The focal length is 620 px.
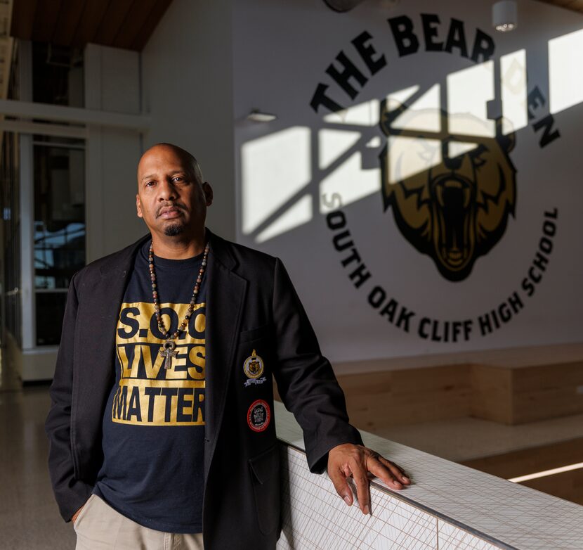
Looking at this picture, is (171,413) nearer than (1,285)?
Yes

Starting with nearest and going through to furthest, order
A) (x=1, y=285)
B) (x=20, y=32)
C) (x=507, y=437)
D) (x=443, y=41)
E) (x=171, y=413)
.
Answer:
1. (x=171, y=413)
2. (x=507, y=437)
3. (x=443, y=41)
4. (x=20, y=32)
5. (x=1, y=285)

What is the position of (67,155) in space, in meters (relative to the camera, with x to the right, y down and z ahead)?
(-2.73, -1.46, 7.56)

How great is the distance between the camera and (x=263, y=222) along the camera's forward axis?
4.78 m

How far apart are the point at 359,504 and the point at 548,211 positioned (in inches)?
233

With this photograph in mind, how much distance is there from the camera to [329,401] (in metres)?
1.50

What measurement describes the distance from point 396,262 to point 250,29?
2280mm

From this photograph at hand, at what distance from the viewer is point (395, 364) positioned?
4973 millimetres

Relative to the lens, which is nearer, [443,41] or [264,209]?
[264,209]

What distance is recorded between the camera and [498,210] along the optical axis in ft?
20.1

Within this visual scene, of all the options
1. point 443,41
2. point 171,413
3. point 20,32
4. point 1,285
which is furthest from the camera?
point 1,285

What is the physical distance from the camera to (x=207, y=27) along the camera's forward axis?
5199 mm

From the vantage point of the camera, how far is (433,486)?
1.28 metres

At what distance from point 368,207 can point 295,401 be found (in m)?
3.90

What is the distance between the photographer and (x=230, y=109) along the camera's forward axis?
15.6 ft

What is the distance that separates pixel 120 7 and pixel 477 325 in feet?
15.4

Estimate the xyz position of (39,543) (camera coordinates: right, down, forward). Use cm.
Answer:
(-119, 126, 292)

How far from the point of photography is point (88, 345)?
5.04 feet

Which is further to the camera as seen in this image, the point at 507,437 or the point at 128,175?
the point at 128,175

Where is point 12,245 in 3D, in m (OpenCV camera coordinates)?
(-4.34, -0.45, 9.64)

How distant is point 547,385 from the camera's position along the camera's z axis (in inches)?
199

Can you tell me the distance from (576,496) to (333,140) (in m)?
3.26

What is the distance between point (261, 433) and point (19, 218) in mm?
7092
